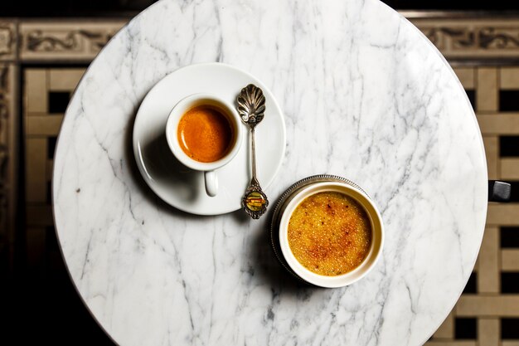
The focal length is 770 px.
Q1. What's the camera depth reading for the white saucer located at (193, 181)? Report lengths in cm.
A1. 63.4

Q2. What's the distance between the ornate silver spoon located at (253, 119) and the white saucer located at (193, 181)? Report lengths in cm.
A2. 7.1

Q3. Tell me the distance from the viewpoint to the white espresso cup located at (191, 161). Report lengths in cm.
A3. 59.7

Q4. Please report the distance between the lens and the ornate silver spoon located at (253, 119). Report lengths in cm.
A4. 62.9

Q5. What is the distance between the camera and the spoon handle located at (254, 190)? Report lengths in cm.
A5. 62.5

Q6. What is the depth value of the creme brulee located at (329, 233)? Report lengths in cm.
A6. 62.4

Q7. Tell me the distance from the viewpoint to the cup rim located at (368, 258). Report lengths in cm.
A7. 62.0

